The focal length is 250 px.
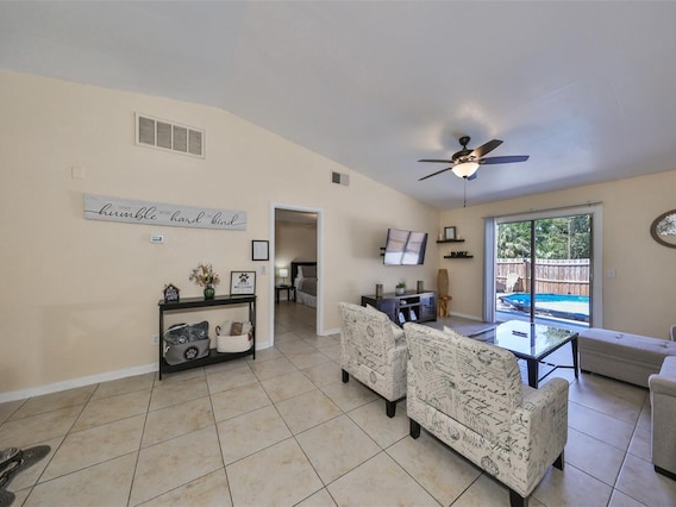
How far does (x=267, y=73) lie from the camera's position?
103 inches

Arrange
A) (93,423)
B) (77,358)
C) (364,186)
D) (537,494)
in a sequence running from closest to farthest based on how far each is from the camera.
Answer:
1. (537,494)
2. (93,423)
3. (77,358)
4. (364,186)

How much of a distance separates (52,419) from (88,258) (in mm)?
1463

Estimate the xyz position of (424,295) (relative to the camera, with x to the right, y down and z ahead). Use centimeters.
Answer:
(179, 86, 500)

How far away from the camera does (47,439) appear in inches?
76.5

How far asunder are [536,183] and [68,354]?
257 inches

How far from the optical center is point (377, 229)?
4.92 meters

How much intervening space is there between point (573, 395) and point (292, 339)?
3506mm

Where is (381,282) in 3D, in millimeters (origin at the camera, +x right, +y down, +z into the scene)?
(917, 597, 5051)

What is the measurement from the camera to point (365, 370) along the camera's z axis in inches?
90.5

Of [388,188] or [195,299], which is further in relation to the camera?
[388,188]

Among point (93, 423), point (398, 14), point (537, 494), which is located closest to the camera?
point (537, 494)

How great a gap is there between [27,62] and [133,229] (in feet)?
5.45

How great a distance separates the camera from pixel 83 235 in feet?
8.97

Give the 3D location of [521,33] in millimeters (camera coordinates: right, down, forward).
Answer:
(1331, -1578, 1727)

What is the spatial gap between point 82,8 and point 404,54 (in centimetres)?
252

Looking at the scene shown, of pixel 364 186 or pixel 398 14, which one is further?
pixel 364 186

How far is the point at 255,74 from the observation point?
105 inches

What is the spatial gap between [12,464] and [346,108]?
3923 millimetres

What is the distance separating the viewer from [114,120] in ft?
9.35

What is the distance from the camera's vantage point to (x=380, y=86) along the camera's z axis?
8.07 feet

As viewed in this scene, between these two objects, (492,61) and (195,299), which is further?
(195,299)

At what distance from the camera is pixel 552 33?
1.69 meters
